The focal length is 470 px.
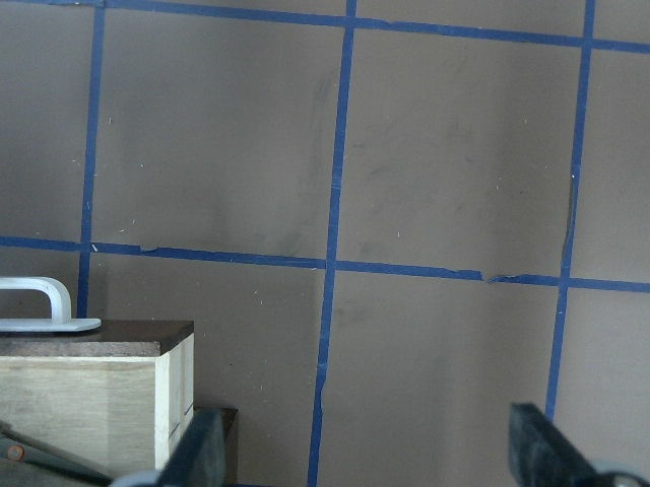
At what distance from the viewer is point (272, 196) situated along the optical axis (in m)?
0.466

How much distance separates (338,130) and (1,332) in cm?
32.8

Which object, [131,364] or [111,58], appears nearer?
[131,364]

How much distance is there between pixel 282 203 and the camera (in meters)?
0.467

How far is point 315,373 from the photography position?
18.81 inches

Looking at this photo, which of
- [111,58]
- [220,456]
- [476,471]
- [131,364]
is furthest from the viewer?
[476,471]

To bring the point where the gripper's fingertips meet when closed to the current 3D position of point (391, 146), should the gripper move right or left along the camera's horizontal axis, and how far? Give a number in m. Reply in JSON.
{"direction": "right", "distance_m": 0.052}

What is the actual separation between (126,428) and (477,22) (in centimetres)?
47.5

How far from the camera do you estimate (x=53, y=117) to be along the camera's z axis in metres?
0.458

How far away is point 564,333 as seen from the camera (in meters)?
0.480

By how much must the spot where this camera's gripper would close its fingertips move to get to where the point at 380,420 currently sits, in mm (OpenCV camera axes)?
(43, 122, 321)

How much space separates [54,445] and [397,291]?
1.045 feet

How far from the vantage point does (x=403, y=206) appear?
1.539 ft

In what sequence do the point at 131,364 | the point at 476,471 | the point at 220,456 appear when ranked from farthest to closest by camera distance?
the point at 476,471
the point at 131,364
the point at 220,456

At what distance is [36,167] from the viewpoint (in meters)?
0.461

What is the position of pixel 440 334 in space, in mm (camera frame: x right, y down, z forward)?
(115, 90, 478)

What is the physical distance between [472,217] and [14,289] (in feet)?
1.518

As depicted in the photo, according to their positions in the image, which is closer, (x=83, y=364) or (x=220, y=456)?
(x=220, y=456)

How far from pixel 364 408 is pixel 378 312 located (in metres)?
0.099

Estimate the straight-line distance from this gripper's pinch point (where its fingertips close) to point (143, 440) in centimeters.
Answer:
25.8

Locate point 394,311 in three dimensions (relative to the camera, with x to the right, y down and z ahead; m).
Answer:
(0.069, 0.067, 0.475)

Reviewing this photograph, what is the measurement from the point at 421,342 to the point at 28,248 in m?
0.403

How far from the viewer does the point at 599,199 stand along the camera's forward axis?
471 mm

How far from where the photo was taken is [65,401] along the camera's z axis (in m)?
0.351

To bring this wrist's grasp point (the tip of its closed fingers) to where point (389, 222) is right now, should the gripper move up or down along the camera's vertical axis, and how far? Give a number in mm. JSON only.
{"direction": "up", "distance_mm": 80}

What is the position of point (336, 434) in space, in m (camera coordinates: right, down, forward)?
(0.011, 0.194, 0.482)

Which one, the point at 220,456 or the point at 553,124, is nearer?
the point at 220,456
